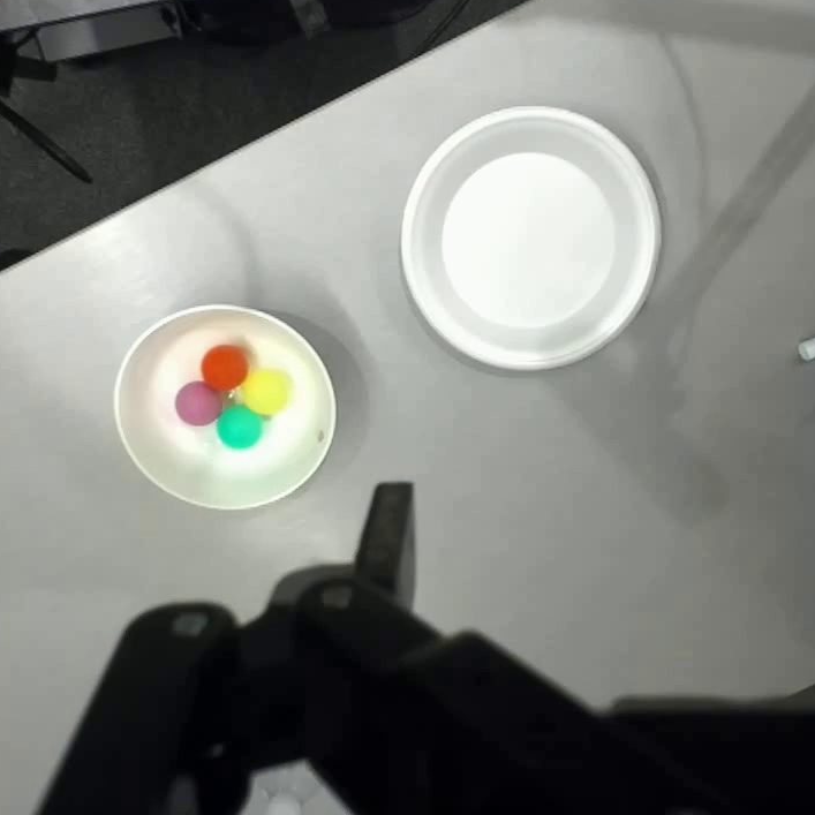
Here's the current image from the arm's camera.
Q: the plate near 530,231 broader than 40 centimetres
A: no
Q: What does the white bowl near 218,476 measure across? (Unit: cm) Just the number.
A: 18.8
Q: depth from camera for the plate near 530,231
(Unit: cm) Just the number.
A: 74.0
